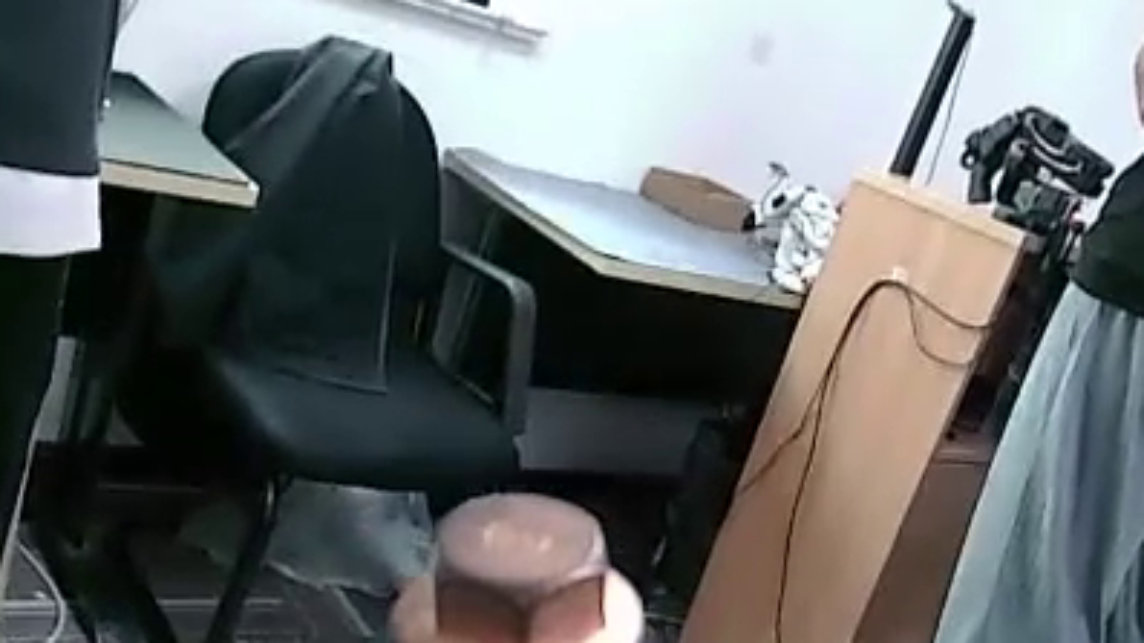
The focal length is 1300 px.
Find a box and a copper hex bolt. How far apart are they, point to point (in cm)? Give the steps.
Box: at (710, 206), depth: about 278.9 cm
Copper hex bolt: at (525, 618), depth: about 11.7 cm
Difference across the image: about 58.6 cm
Depth difference = 278.9 - 11.7 = 267.2 cm
Distance = sqrt(difference across the image^2 + depth difference^2) = sqrt(58.6^2 + 267.2^2) = 273.6 cm
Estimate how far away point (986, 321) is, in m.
2.015
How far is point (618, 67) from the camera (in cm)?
267.8
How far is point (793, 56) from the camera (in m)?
2.863
